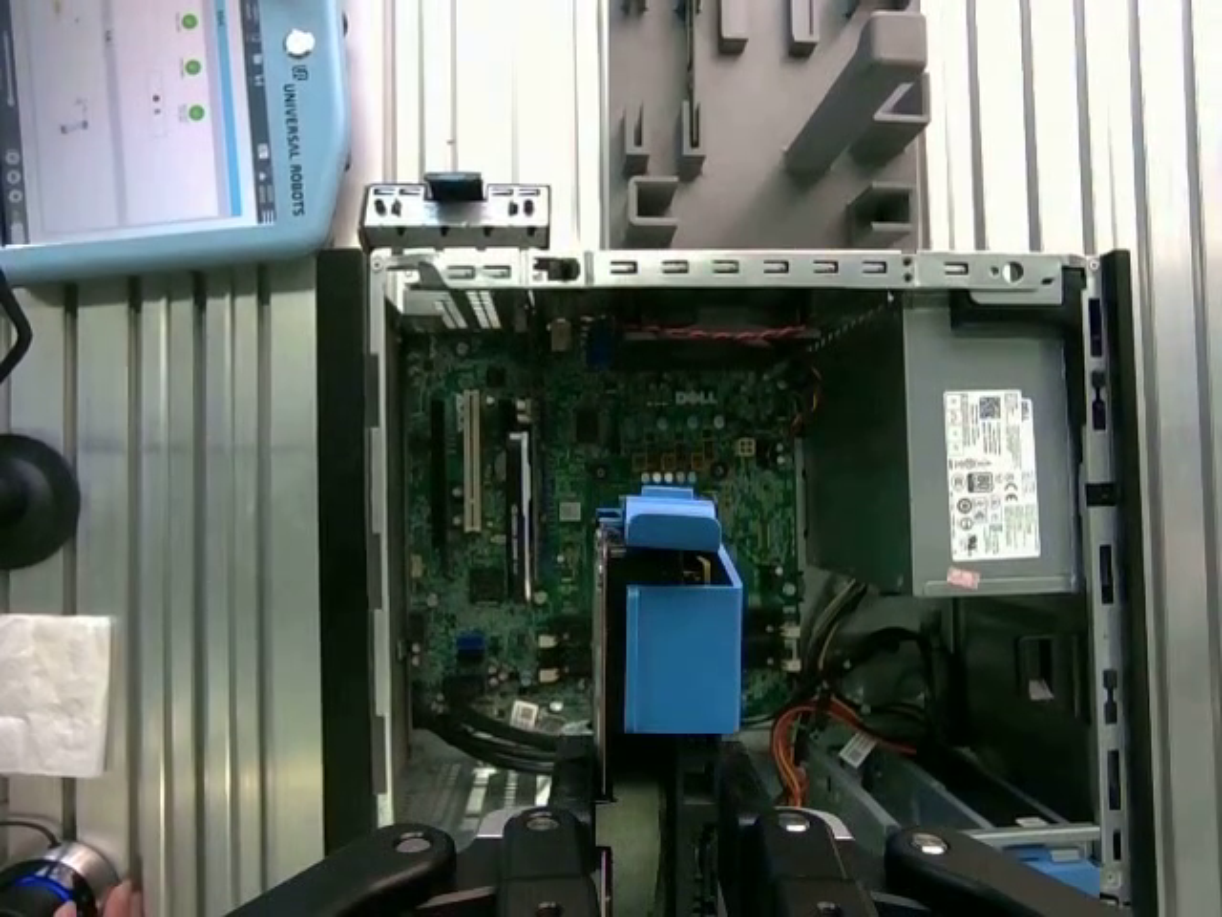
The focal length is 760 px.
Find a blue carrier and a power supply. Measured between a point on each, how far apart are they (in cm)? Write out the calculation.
Blue carrier: at (684, 640), depth ~ 12.7 cm
Power supply: at (953, 478), depth ~ 34.3 cm
Gap across the image ~ 14.6 cm
Depth gap = 34.3 - 12.7 = 21.6 cm
Straight-line distance = sqrt(gap across the image**2 + depth gap**2) = sqrt(14.6**2 + 21.6**2) = 26.1 cm
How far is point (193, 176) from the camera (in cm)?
44.6
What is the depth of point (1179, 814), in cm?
51.2
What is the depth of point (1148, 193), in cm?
52.4
